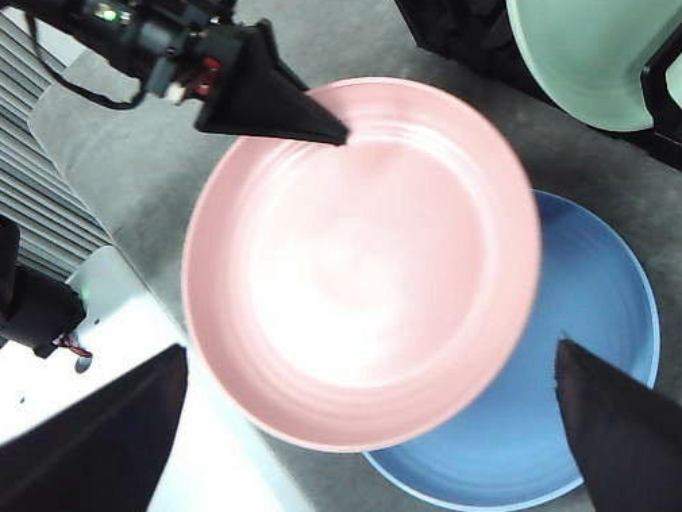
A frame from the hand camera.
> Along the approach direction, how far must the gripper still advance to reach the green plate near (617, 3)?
roughly 29.3 cm
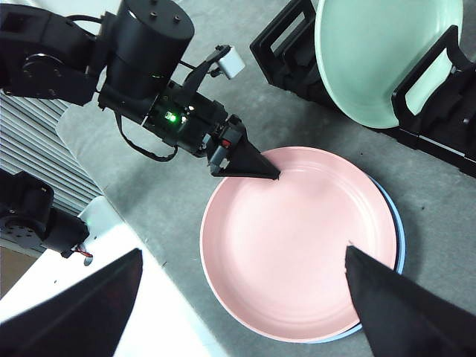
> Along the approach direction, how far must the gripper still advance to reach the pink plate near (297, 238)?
roughly 23.2 cm
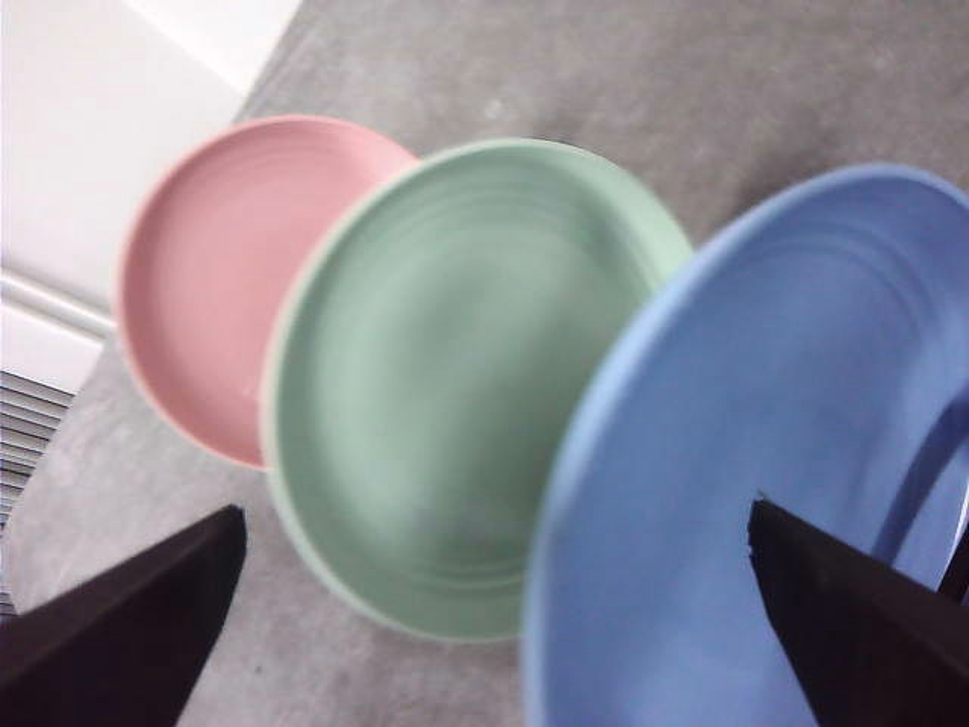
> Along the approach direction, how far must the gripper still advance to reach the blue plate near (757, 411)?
roughly 6.0 cm
